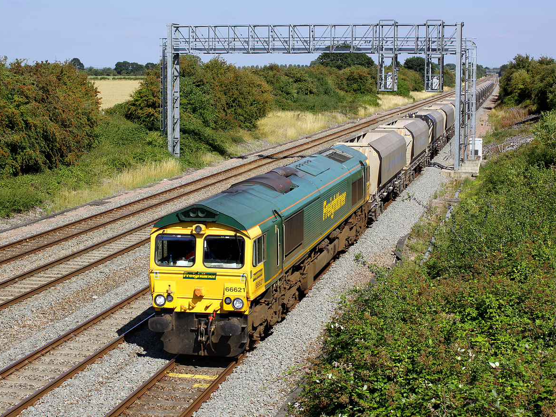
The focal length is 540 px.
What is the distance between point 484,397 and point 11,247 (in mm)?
15259

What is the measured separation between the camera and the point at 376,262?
1591 centimetres

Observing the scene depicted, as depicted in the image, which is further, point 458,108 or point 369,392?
point 458,108

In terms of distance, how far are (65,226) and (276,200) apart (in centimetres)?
1092

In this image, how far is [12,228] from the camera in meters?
19.1

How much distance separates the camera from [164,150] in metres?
30.7

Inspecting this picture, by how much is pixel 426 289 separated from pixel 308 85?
47.9 meters

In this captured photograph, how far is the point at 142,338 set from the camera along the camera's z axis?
1120 cm

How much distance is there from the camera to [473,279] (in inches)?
449

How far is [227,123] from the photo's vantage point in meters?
39.3

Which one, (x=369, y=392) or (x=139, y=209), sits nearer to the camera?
(x=369, y=392)

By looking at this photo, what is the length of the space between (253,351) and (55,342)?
395 centimetres

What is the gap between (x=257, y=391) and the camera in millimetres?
9151

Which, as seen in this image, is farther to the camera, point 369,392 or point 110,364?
point 110,364

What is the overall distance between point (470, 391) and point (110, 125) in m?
30.8

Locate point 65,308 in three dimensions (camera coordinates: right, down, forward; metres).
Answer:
(-5.02, 2.35, 12.86)

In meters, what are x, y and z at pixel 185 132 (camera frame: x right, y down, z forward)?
(-5.84, -4.76, 34.28)

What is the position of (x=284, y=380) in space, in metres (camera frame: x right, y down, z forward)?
(0.11, 2.90, 9.19)

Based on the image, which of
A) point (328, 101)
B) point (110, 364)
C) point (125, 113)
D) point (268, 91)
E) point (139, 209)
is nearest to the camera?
point (110, 364)

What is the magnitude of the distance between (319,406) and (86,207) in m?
17.0

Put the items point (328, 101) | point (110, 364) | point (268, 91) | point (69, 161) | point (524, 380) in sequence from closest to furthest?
point (524, 380) → point (110, 364) → point (69, 161) → point (268, 91) → point (328, 101)

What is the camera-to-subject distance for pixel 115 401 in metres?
8.80

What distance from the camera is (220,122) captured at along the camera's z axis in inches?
1514
